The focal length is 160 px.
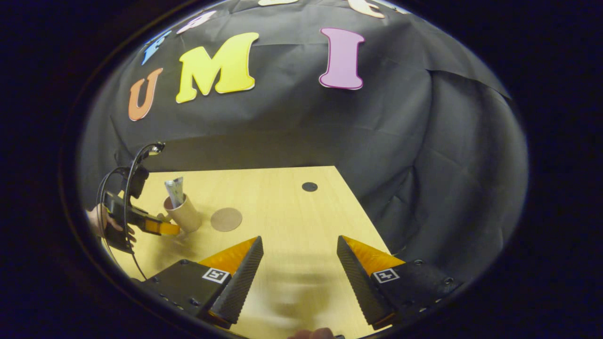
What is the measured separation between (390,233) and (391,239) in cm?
5.3

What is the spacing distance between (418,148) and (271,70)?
2.516 ft

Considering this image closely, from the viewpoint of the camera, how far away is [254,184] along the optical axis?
0.51 meters

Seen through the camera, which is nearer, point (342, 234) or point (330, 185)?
point (342, 234)

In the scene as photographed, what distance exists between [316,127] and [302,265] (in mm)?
482

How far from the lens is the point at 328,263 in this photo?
26.4 centimetres

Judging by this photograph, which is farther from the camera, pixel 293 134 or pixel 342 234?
pixel 293 134

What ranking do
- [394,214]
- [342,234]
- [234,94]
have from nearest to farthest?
1. [342,234]
2. [234,94]
3. [394,214]

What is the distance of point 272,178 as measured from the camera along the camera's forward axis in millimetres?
544

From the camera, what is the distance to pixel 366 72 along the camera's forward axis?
395mm

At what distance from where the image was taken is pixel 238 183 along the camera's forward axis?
505mm

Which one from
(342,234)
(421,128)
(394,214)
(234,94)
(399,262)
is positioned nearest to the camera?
(399,262)

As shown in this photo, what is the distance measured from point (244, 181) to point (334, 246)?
15.11 inches

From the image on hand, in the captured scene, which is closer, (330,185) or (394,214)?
(330,185)

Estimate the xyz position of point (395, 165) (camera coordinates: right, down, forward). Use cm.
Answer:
(46.5, -4.2, 65.4)

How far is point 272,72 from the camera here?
15.21 inches

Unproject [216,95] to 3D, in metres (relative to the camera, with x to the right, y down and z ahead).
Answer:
(-0.301, -0.309, 0.401)

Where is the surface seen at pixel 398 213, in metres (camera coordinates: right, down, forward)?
(0.592, 0.282, 0.763)

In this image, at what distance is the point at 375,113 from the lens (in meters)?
0.50

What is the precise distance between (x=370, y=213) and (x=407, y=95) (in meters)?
0.78

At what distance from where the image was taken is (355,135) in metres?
0.55

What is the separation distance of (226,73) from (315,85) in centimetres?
31.8

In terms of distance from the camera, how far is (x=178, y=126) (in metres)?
0.43
